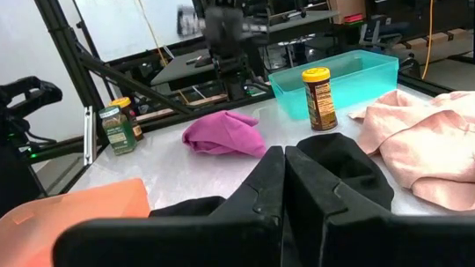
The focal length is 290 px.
Should someone behind the camera, looking the same way, grab the green-lidded spice jar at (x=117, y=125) with their left or right hand if they want to reach across their body? Answer: right
To bring the green-lidded spice jar into the middle of the view after focusing on the yellow lid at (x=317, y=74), should I tell the operator to pan right or left? Answer: left
In an upside-down mirrored copy of this picture, flipped only top to bottom, which half holds the yellow lid: left or right? Answer: right
